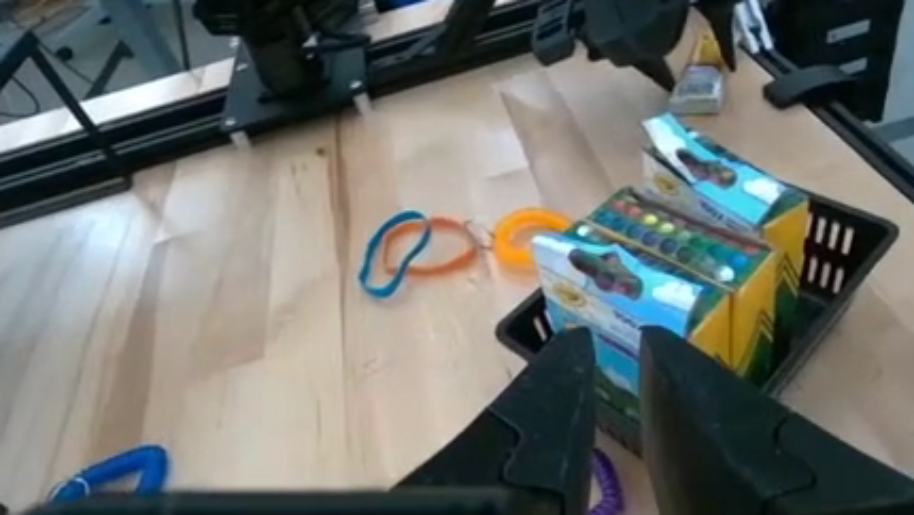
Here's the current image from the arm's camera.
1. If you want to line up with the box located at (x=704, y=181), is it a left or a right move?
Right.
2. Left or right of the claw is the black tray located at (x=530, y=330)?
Left.
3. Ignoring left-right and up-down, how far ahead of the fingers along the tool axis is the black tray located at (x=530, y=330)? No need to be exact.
Approx. 18 cm.
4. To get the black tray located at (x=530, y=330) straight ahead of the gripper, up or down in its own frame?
Down.
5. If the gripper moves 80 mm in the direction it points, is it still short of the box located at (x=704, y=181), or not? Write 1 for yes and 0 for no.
1
